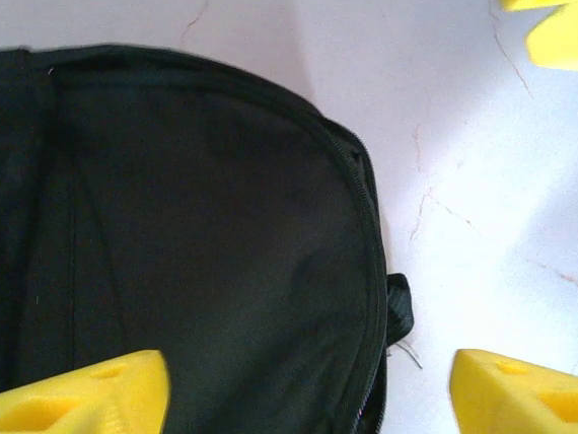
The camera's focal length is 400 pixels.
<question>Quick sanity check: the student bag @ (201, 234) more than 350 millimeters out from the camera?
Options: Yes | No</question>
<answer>No</answer>
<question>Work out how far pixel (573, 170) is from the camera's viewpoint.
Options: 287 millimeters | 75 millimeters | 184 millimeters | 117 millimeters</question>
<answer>287 millimeters</answer>
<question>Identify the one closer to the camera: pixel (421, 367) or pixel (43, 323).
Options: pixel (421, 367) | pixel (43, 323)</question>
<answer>pixel (43, 323)</answer>
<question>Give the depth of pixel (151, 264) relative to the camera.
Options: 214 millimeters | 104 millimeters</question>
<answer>214 millimeters</answer>
